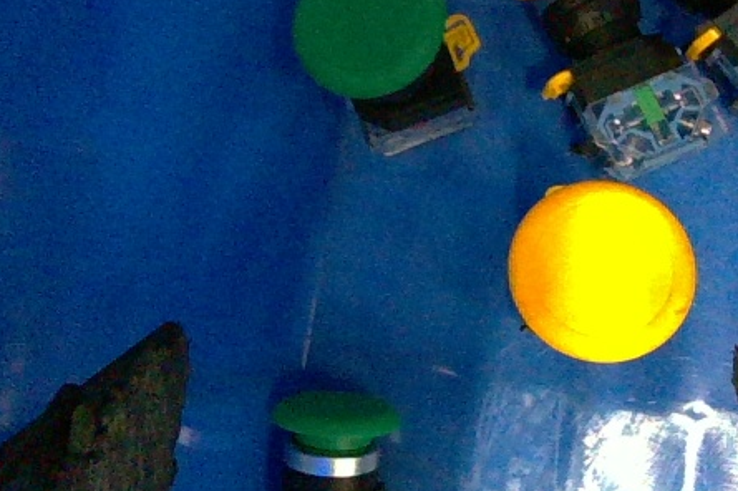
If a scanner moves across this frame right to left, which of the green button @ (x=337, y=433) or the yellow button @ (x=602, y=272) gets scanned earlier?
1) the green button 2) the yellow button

2

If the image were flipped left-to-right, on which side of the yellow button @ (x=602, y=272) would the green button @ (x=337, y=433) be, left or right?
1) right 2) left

1

